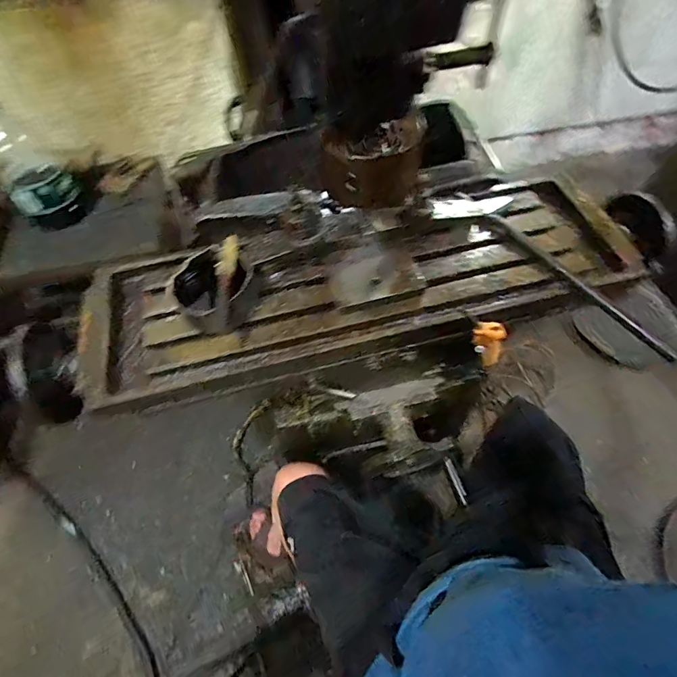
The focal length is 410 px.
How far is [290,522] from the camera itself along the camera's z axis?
639 millimetres

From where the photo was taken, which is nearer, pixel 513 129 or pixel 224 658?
pixel 224 658

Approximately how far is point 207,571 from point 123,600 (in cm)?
23.3

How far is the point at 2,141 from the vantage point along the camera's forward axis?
3.608 ft

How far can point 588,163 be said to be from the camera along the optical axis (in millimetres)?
2217

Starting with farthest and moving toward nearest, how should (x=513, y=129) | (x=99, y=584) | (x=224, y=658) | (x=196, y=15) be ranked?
(x=513, y=129) > (x=196, y=15) > (x=99, y=584) > (x=224, y=658)

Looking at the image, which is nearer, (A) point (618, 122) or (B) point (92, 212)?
(B) point (92, 212)

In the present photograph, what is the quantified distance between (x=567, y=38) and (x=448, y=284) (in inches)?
60.79

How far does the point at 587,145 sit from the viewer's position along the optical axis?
2079mm

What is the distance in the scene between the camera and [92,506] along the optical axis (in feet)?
4.17

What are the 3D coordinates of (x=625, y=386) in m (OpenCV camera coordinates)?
(0.970, 0.161, 1.381)

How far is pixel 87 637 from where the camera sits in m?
1.10

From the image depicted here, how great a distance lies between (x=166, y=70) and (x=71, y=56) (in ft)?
0.93

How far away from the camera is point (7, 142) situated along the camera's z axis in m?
1.11

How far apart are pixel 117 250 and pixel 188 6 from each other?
820 millimetres

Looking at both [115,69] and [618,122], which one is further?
[618,122]

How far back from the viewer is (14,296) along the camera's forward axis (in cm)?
139.4

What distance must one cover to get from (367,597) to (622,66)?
1.99 metres

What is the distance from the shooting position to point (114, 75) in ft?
4.59

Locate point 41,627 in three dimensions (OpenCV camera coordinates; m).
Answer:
(-0.808, 0.786, 1.110)

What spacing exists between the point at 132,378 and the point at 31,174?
1032 mm

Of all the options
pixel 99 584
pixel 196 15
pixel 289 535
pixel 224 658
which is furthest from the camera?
pixel 196 15

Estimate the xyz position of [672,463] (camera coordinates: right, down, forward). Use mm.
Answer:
(1089, 409, 1331)
